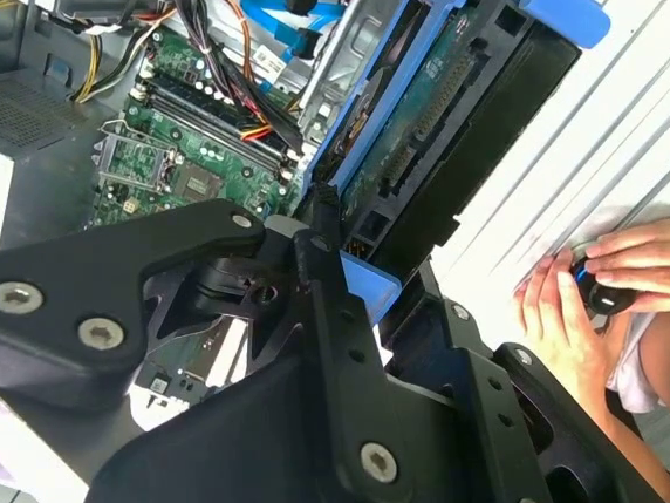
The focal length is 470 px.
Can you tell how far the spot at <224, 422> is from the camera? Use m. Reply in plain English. In this image, the depth of the spot at <224, 422> is roughly 0.066 meters.
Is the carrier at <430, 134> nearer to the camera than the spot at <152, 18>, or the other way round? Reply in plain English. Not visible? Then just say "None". Looking at the spot at <152, 18> and the carrier at <430, 134>, the camera sits closer to the carrier at <430, 134>.
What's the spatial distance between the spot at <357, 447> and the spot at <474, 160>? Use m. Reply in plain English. In the real scene, the spot at <357, 447> and the spot at <474, 160> are separated by 0.074 meters, point to point.
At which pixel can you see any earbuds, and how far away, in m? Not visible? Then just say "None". None
